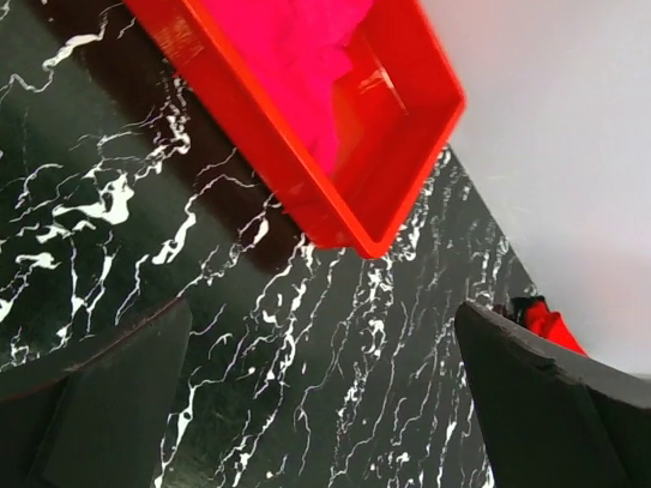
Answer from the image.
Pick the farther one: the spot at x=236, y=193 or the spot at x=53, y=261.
spot at x=236, y=193

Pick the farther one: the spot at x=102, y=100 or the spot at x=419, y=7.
spot at x=419, y=7

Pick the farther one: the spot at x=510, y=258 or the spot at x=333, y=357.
spot at x=510, y=258

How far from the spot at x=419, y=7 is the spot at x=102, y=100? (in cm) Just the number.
35.7

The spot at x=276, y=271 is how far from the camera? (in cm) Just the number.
42.9

